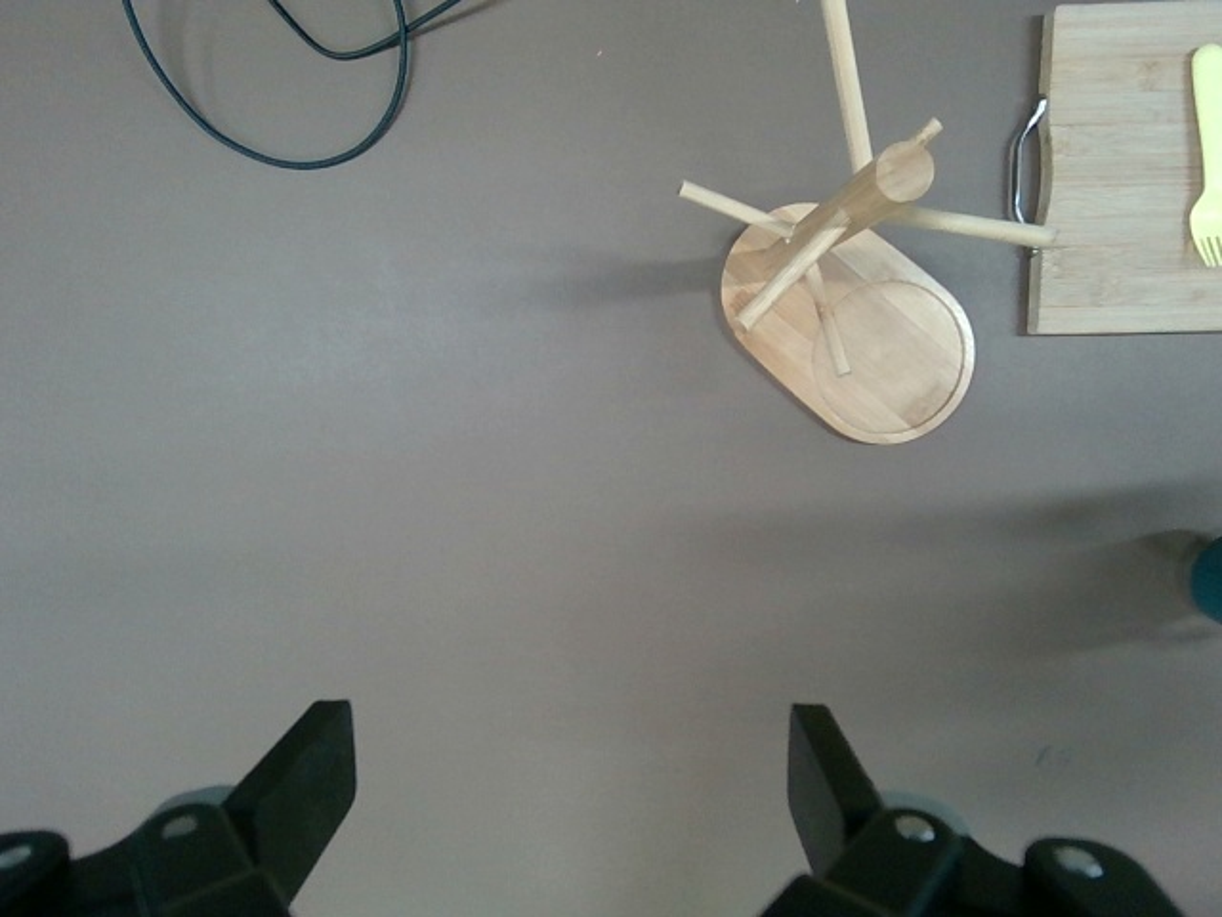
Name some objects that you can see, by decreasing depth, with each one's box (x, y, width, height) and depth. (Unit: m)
- wooden mug rack: [680, 0, 376, 445], 0.581 m
- wooden cutting board: [1029, 0, 193, 334], 0.556 m

